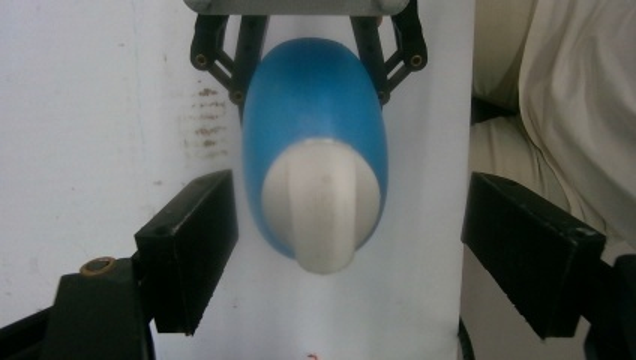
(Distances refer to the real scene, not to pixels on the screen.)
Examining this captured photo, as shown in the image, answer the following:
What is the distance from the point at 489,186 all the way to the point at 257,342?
0.981 feet

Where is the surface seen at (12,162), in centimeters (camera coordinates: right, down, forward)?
(-27.9, -1.6, 29.5)

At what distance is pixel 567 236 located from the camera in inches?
2.62

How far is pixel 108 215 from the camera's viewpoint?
0.991 feet

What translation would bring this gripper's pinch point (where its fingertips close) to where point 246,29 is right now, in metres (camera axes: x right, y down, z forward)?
(-0.040, -0.071, 0.022)

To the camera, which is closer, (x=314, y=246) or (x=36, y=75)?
(x=314, y=246)

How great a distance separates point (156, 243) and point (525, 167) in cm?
45.4

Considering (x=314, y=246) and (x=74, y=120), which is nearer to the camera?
(x=314, y=246)

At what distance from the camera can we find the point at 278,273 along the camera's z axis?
1.022ft

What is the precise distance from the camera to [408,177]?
0.303 m

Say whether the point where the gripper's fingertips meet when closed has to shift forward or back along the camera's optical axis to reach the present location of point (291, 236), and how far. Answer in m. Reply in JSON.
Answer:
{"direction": "back", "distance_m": 0.022}

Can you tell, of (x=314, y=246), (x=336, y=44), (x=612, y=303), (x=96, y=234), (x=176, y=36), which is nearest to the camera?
(x=612, y=303)

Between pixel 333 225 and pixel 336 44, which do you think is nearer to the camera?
pixel 333 225

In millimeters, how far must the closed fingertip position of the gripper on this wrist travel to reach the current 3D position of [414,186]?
207

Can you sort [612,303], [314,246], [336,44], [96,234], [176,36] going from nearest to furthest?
[612,303], [314,246], [336,44], [176,36], [96,234]

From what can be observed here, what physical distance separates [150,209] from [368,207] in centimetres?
27.3

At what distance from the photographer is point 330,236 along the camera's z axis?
0.280 feet

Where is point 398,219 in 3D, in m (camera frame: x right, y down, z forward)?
(0.075, 0.037, 0.307)

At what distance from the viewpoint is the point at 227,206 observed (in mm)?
96

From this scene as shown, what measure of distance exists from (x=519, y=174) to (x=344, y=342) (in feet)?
0.975

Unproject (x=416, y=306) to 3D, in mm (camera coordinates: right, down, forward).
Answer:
(96, 124, 319)

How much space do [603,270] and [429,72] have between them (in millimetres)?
257

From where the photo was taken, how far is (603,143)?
1.078 ft

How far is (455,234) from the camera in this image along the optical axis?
0.310m

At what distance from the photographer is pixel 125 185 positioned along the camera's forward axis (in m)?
0.299

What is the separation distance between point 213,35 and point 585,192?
0.433 meters

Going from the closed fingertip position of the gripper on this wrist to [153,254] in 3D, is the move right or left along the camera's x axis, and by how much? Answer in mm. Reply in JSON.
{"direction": "left", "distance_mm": 44}
